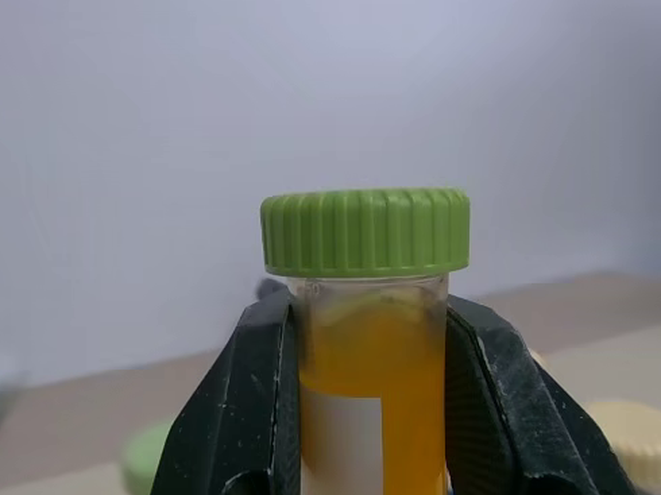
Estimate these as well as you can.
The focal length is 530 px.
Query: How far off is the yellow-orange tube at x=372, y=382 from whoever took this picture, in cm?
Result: about 7.8 cm
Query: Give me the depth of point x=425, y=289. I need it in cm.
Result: about 7.9 cm
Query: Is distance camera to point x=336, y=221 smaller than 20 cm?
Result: yes
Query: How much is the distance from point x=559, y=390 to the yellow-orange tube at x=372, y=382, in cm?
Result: about 2.5 cm
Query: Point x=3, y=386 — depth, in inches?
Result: about 21.2 in
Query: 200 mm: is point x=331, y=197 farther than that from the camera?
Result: no
